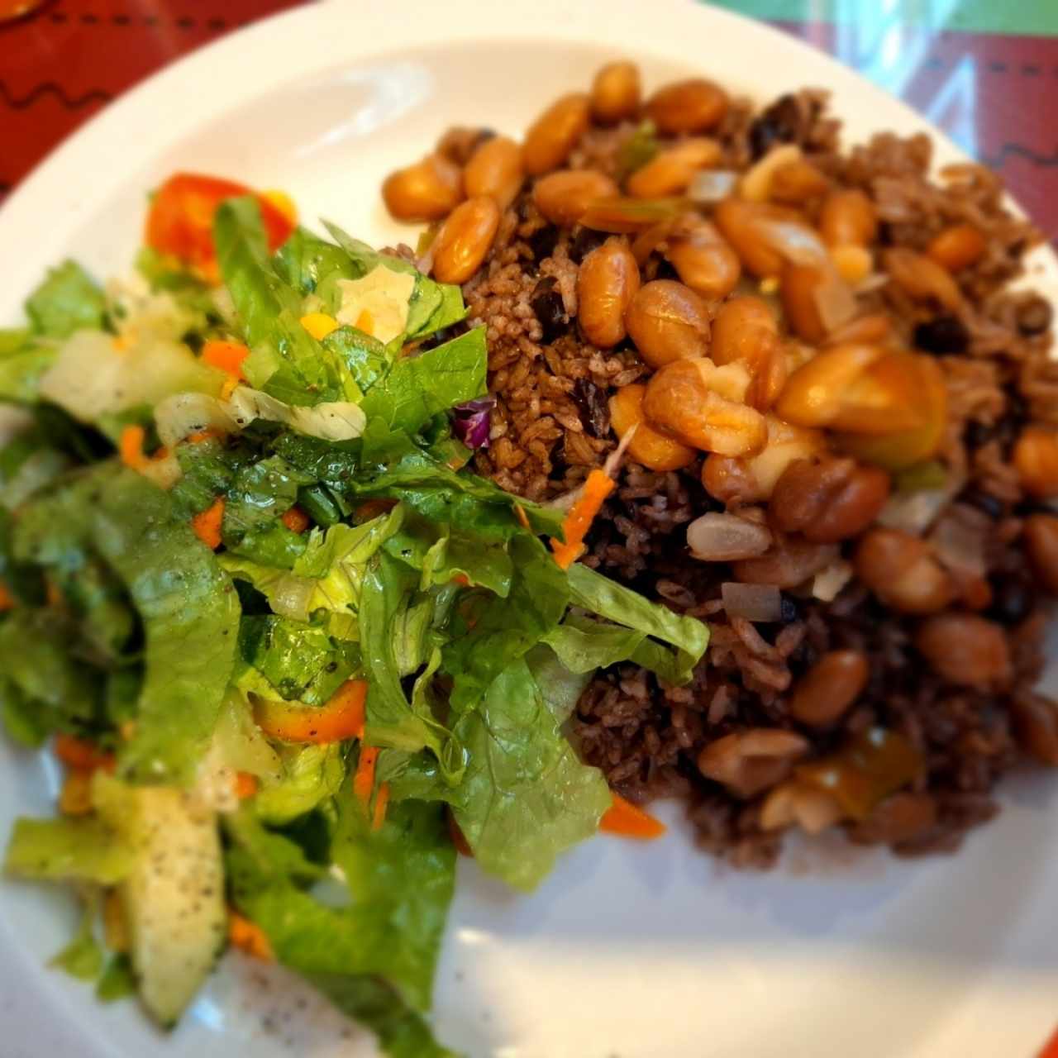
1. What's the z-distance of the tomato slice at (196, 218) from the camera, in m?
0.265
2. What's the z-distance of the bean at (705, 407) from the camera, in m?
0.201
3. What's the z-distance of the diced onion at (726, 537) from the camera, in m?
0.207
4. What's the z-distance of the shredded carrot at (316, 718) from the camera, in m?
0.221
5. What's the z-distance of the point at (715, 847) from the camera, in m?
0.242
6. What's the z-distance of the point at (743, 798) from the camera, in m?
0.235
